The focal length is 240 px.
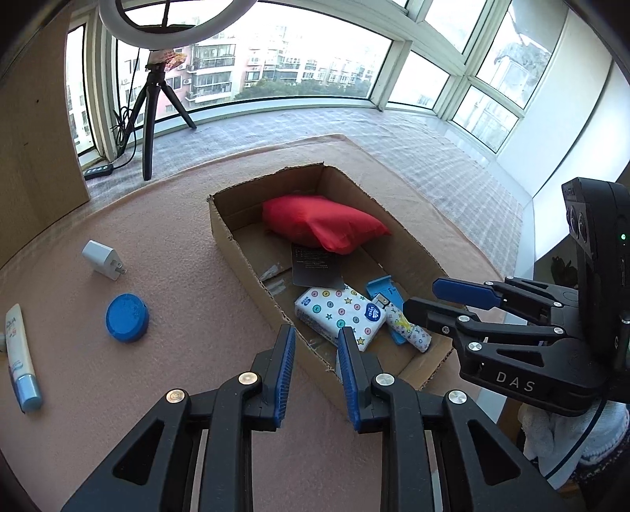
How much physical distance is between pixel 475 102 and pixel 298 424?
1.703m

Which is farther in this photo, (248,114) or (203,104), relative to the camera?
(248,114)

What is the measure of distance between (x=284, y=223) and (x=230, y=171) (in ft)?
0.589

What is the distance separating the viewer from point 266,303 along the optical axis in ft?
0.636

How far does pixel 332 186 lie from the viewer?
309 millimetres

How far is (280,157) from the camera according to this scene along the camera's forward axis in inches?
15.58

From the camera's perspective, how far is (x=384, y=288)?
27.3 centimetres

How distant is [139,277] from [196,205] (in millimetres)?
125

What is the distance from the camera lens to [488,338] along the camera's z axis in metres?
0.103

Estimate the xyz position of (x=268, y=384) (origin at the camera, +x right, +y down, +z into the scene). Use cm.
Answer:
(-1.6, 3.8, 7.3)

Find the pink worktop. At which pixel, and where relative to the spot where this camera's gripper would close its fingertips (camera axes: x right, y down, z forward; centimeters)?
(177, 244), offset (-16.3, -6.3, 12.1)

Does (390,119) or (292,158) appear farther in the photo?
(390,119)

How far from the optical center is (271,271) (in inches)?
10.07

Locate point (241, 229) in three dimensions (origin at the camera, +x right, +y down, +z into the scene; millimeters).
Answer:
(-89, -47, 278)

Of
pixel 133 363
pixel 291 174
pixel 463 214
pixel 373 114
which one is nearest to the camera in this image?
pixel 133 363

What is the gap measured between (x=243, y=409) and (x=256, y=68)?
2.172ft

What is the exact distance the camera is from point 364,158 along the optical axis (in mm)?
469

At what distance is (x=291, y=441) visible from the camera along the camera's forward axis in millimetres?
171
